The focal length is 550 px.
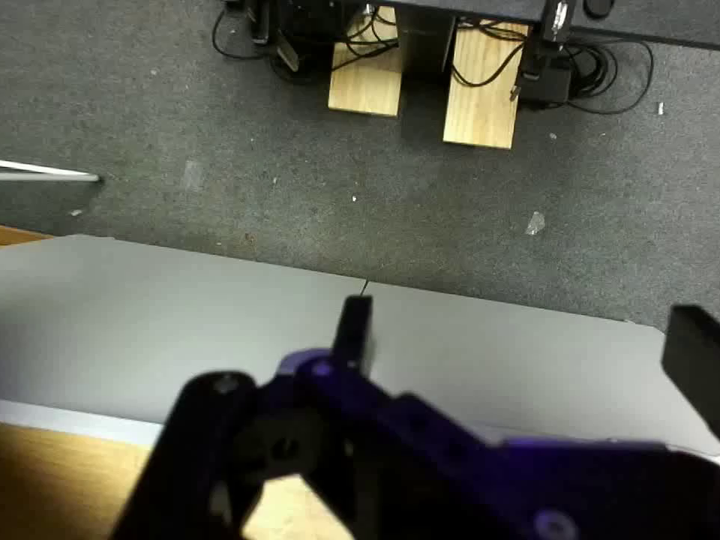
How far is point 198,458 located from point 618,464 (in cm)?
6.9

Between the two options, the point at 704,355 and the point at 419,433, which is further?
the point at 704,355

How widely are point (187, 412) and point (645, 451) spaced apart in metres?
0.081

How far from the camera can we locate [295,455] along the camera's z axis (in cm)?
11.7

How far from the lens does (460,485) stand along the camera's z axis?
0.076 meters

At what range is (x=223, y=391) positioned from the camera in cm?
10.8

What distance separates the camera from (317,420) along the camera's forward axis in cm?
11.1

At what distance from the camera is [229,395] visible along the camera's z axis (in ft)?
0.351

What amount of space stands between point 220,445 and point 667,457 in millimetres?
76

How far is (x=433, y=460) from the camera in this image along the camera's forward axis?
82 millimetres

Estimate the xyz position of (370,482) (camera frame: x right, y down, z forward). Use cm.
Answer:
(0.2, 3.8, 9.8)

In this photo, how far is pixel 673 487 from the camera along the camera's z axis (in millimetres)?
83

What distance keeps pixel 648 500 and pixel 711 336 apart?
0.224ft

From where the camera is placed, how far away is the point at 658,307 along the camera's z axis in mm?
1167

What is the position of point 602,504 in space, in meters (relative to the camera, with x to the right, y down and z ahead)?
(0.036, 0.035, 0.079)

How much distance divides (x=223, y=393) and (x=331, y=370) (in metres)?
0.022

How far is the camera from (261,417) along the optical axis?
111 millimetres

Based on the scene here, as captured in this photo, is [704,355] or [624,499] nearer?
[624,499]

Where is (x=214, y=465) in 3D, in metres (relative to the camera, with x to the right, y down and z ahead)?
(-0.023, 0.031, 0.089)

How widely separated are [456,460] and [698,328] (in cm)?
9.2
